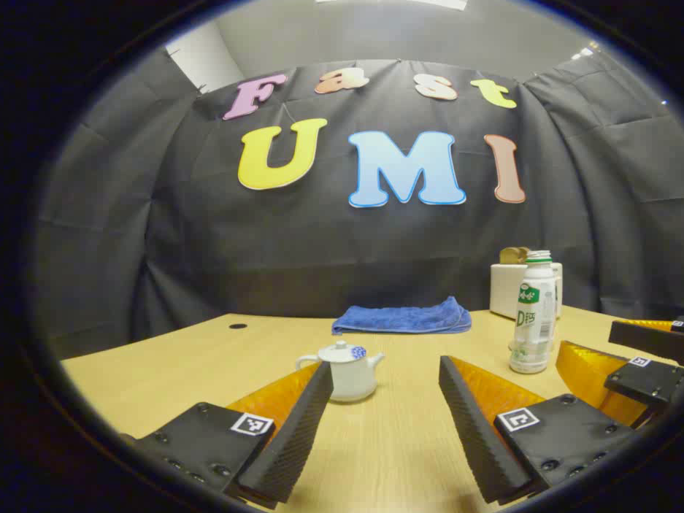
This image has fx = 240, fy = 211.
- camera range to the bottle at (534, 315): 23.2 cm
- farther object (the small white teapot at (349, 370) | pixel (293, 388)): the small white teapot at (349, 370)
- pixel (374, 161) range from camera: 70.1 cm
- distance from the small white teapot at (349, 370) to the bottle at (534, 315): 27.0 cm
